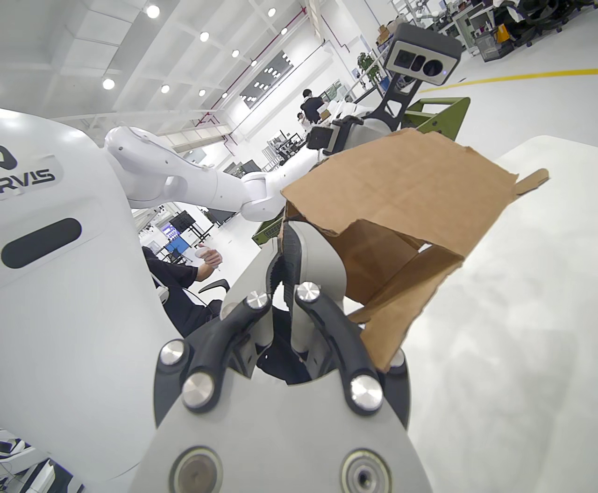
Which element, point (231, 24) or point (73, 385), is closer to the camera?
point (73, 385)

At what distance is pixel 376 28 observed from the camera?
482.6cm

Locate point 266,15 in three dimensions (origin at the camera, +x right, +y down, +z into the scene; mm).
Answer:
(-459, -5422, 5050)

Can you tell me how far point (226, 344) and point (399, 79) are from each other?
31.5 centimetres

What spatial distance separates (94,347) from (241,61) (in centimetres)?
747.5

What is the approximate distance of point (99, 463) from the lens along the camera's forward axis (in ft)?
0.77

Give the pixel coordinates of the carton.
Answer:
(397, 186)

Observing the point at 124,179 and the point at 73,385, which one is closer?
the point at 73,385

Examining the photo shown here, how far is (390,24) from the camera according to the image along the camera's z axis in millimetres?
4710

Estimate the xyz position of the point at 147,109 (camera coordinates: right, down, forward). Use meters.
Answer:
(-3.189, -3.032, 5.039)

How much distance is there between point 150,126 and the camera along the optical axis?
17.461 ft

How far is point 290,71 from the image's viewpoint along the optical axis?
5.74m

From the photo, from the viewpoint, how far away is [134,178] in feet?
1.24

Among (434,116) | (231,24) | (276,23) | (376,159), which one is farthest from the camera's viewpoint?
(276,23)

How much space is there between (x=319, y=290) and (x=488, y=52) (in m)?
5.08

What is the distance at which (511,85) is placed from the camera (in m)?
2.07

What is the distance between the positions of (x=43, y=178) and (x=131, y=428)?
283 mm

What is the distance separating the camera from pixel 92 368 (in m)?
0.23
